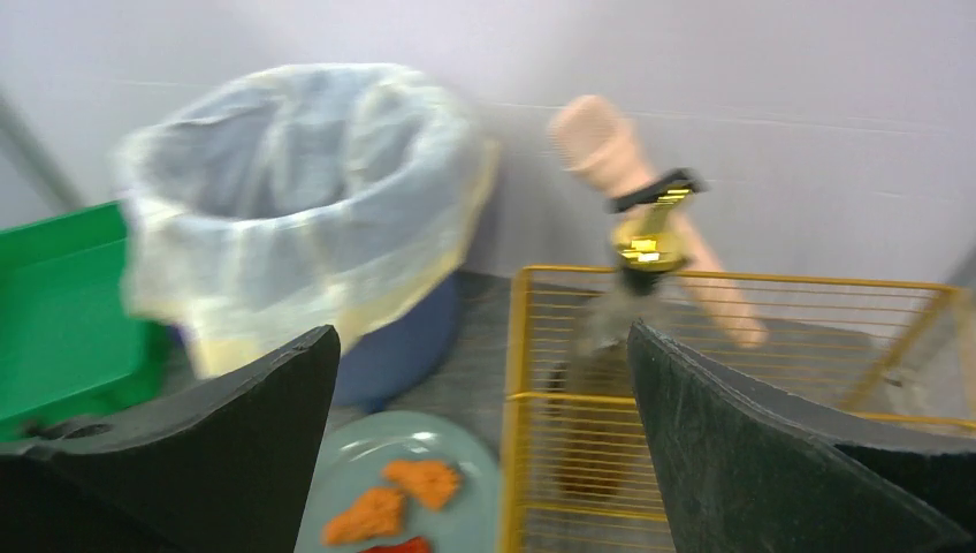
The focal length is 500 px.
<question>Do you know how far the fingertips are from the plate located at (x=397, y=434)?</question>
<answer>About 371 millimeters.</answer>
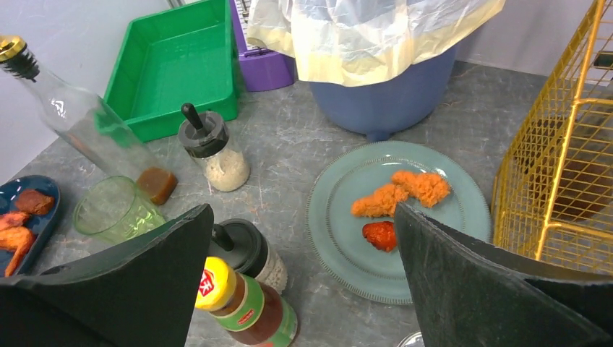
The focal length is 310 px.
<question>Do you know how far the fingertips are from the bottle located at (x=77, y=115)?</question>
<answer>About 320 millimeters.</answer>
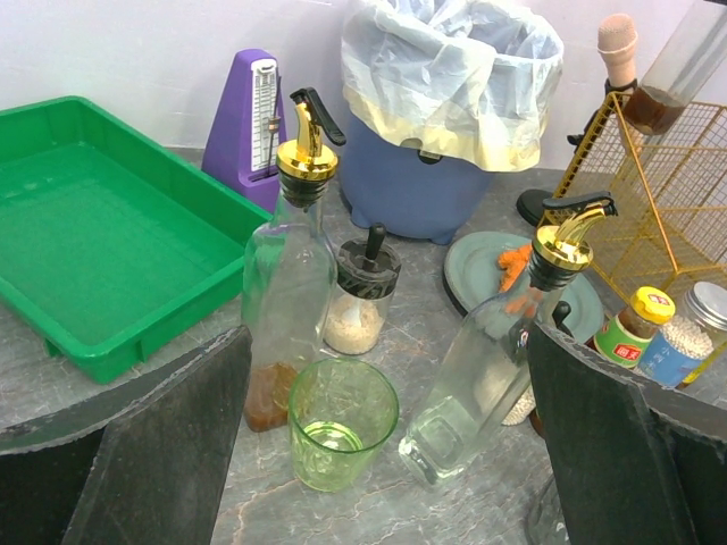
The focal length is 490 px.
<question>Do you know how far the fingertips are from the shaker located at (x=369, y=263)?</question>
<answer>About 309 millimeters.</answer>
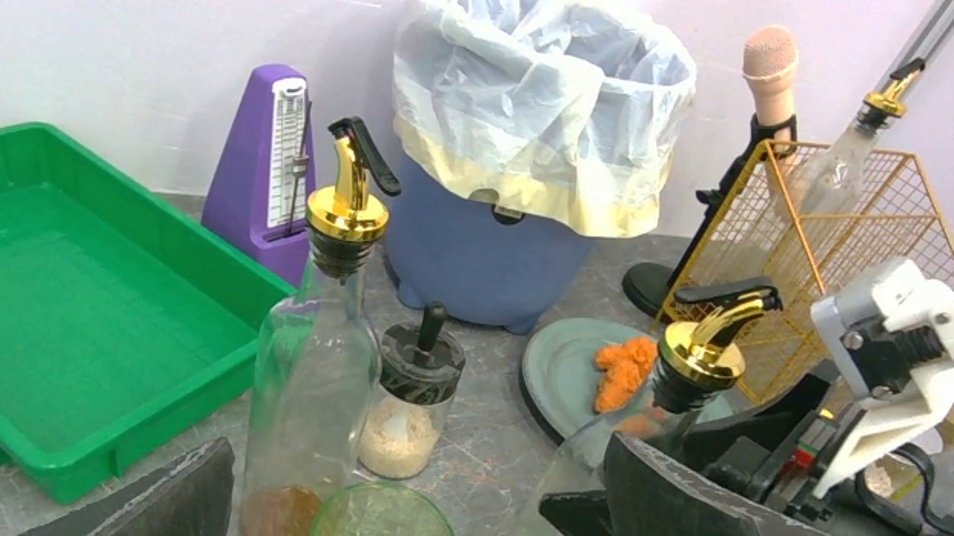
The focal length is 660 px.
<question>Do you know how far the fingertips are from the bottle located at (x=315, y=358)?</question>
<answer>About 176 millimeters.</answer>
